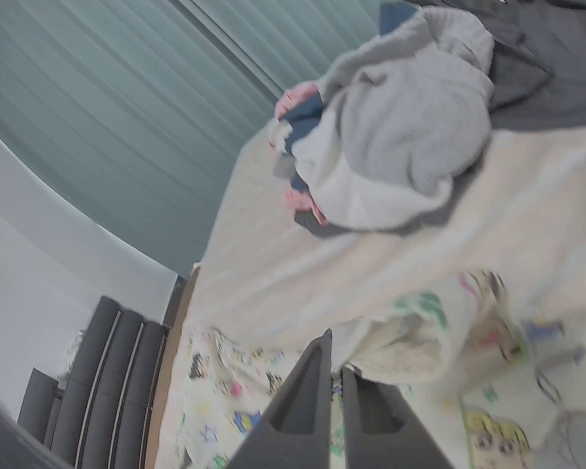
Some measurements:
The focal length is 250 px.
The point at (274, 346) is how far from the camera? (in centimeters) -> 29.2 cm
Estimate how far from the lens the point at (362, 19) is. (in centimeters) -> 92.9 cm
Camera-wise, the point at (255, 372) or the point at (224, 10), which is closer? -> The point at (255, 372)
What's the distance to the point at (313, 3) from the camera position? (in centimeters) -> 88.9 cm
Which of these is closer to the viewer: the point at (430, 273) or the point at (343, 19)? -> The point at (430, 273)
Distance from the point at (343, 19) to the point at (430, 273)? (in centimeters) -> 129.9 cm
